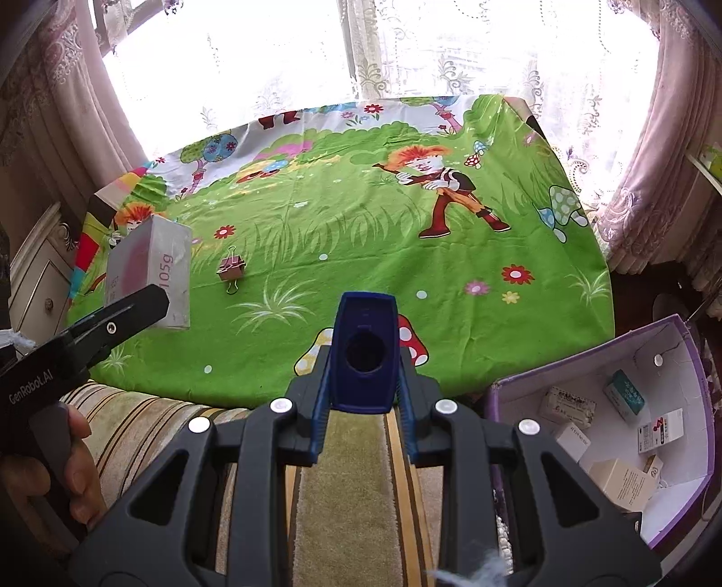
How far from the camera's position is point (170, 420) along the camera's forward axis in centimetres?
16.8

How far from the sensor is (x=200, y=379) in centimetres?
23.1

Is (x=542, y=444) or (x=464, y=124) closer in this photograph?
(x=542, y=444)

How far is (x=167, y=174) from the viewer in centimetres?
54.2

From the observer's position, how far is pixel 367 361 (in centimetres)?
11.2

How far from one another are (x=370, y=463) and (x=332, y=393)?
0.237ft

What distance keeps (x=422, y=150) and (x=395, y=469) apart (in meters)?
0.483

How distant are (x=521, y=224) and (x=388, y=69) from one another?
495 millimetres

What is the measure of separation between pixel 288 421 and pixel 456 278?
0.757 feet

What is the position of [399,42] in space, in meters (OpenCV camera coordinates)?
(0.079, -0.556, 0.470)

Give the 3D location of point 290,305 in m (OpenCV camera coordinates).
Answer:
(-0.077, 0.026, 0.276)

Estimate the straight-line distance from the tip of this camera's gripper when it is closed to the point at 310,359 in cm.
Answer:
12.1

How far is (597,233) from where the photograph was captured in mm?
803

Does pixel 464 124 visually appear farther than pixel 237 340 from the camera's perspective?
Yes

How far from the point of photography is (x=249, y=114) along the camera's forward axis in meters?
0.577

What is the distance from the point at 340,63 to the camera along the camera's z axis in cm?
54.4

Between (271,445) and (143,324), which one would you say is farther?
(143,324)

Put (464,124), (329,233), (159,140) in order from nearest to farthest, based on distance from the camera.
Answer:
(329,233), (464,124), (159,140)

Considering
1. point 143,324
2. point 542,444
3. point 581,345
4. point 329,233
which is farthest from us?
point 329,233

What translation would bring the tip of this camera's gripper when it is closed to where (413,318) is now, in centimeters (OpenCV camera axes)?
(4.2, -0.2, 11.9)

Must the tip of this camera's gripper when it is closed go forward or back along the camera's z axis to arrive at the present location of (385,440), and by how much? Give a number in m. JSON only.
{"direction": "forward", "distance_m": 0.027}

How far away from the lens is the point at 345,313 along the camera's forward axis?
0.119 m

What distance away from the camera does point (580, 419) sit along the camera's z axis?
21.6 cm

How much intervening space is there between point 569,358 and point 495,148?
34.1 cm

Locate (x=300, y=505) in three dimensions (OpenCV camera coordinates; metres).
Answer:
(-0.034, 0.118, 0.107)

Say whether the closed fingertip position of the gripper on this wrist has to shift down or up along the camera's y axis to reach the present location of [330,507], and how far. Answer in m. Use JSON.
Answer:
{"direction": "down", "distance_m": 0.081}

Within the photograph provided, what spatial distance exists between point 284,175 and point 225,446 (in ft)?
1.592
